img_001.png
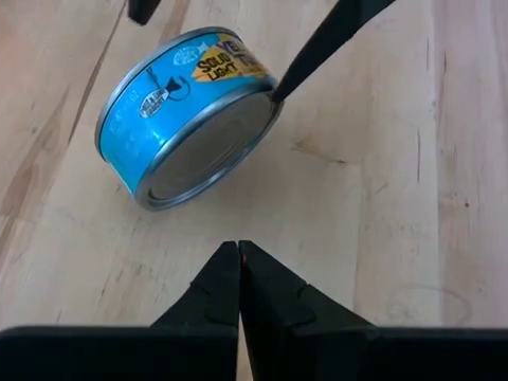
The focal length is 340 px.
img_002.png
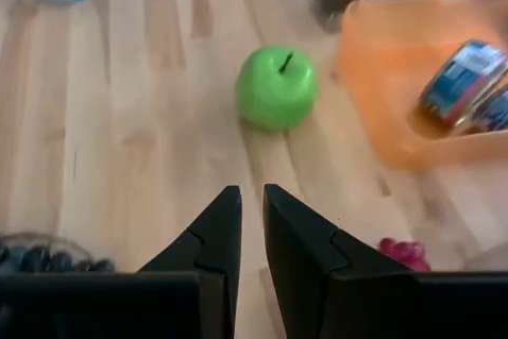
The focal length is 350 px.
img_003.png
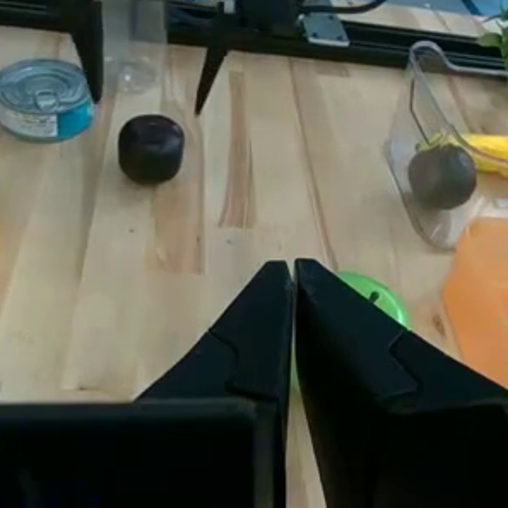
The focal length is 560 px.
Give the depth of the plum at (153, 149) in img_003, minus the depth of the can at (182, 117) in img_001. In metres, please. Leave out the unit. 0.315
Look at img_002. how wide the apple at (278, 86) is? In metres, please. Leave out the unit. 0.075
